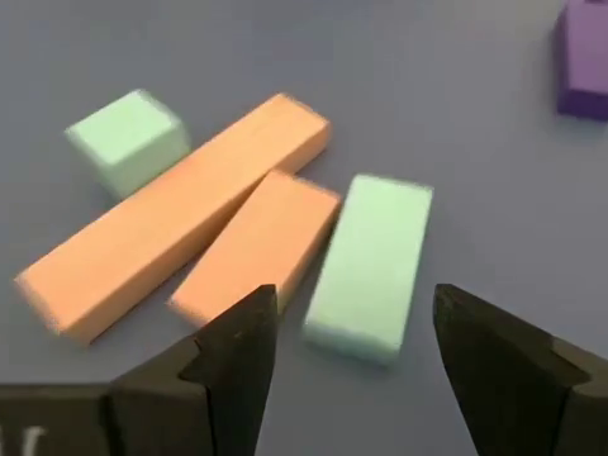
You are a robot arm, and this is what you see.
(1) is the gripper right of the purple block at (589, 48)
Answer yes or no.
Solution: No
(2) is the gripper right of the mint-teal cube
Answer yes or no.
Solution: Yes
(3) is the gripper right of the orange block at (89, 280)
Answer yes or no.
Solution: Yes
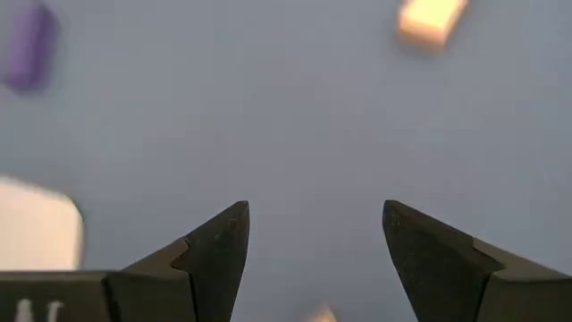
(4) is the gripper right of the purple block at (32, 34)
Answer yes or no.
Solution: Yes
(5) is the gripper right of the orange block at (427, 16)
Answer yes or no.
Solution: No
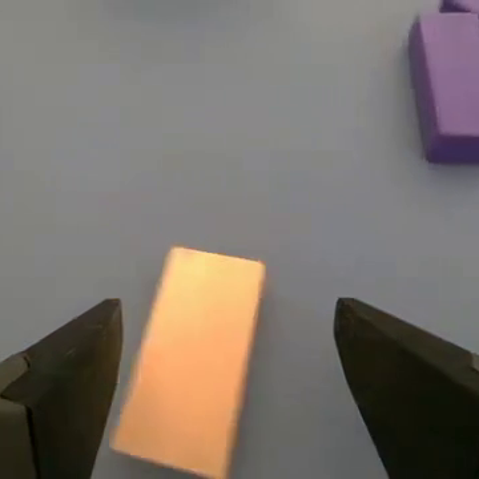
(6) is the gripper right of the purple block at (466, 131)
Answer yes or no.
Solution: No
